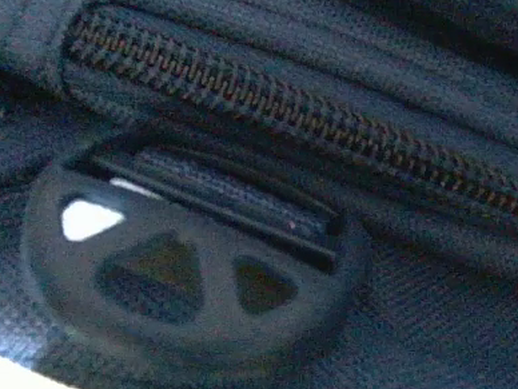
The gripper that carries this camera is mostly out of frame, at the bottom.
Question: Looking at this frame, how far are the fingertips from the zipper at (x=146, y=59) (cm)?
Answer: 6

